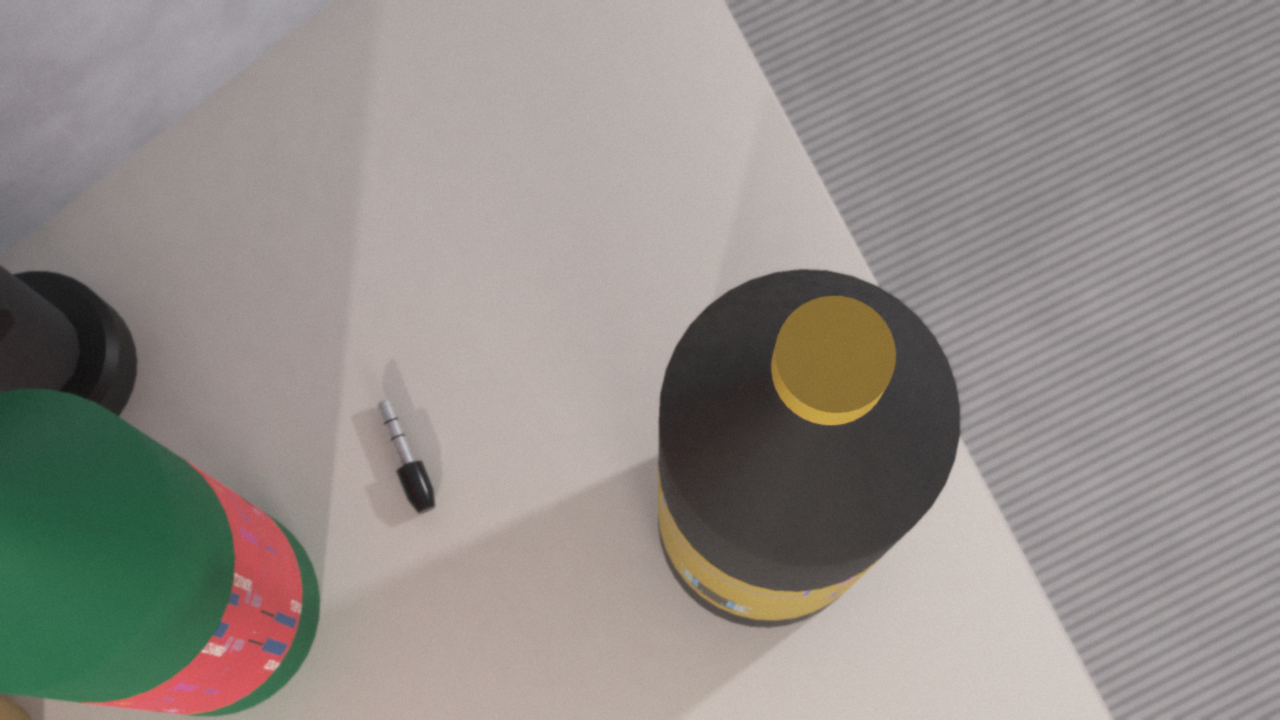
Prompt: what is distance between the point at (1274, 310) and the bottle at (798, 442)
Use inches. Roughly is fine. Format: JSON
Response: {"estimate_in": 49}

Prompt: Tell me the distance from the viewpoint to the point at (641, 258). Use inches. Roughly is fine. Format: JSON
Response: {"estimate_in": 31}

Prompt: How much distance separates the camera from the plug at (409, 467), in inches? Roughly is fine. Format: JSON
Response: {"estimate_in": 29}

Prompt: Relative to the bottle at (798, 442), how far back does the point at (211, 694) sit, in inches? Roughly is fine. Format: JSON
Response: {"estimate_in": 7}

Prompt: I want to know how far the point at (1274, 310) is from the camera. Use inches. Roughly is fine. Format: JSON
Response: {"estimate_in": 63}

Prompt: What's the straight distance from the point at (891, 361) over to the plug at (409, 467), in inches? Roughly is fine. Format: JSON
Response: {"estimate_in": 13}

